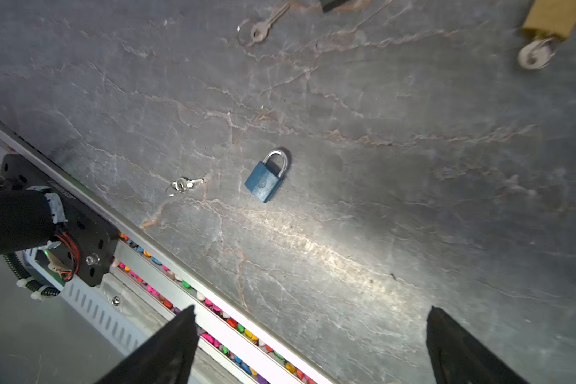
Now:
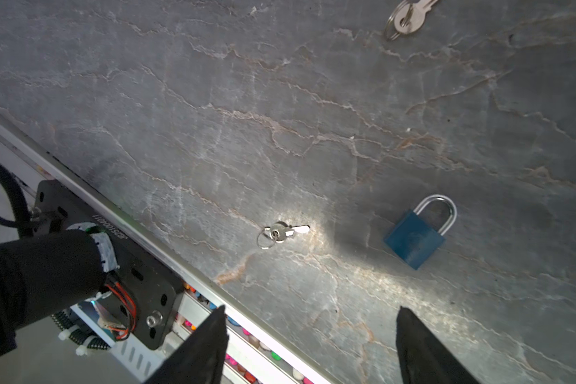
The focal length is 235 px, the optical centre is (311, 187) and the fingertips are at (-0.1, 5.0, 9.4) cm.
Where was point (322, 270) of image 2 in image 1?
[212, 211]
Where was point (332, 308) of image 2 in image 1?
[219, 239]
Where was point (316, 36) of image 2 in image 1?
[205, 42]
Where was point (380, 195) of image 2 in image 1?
[246, 153]
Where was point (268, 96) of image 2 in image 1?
[175, 85]
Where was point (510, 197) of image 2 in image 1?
[320, 151]
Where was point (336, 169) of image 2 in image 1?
[219, 136]
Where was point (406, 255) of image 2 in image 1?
[258, 193]
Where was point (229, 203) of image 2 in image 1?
[149, 165]
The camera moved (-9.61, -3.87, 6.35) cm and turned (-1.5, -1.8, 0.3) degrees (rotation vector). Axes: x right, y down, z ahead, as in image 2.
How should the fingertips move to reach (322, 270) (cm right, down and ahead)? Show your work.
Match in image 1: (212, 211)
Lens distortion: small
Corrected for the turn = (212, 211) rotated by (1.5, 1.8, -0.3) degrees = (221, 205)
Parallax in x = 221 - 322 = -101 px
Pixels from centre = 221 - 311 = -90 px
Depth = (focal length · move right - pixels from centre · move ahead) / parallax = (235 · (-9.61) - (-90) · 6.35) / (-101) = (-2258.35 - (-571.5)) / (-101) = -1686.85 / (-101) = 16.7 cm
Right of the camera ≈ 0.8 cm
Down from the camera ≈ 5.5 cm
From the fingertips = (right, down, depth) - fingertips = (0.8, 5.5, 16.7) - (-0.1, 5.0, 9.4) = (0.9, 0.5, 7.3) cm
Between the fingers? no
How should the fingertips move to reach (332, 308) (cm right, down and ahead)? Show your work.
Match in image 1: (219, 239)
Lens distortion: small
Corrected for the turn = (219, 239) rotated by (1.5, 1.8, -0.3) degrees = (228, 232)
Parallax in x = 228 - 332 = -104 px
Pixels from centre = 228 - 311 = -83 px
Depth = (focal length · move right - pixels from centre · move ahead) / parallax = (235 · (-9.61) - (-83) · 6.35) / (-104) = (-2258.35 - (-527.05)) / (-104) = -1731.3 / (-104) = 16.6 cm
Right of the camera ≈ 1.5 cm
Down from the camera ≈ 8.1 cm
From the fingertips = (right, down, depth) - fingertips = (1.5, 8.1, 16.6) - (-0.1, 5.0, 9.4) = (1.6, 3.1, 7.2) cm
Between the fingers? no
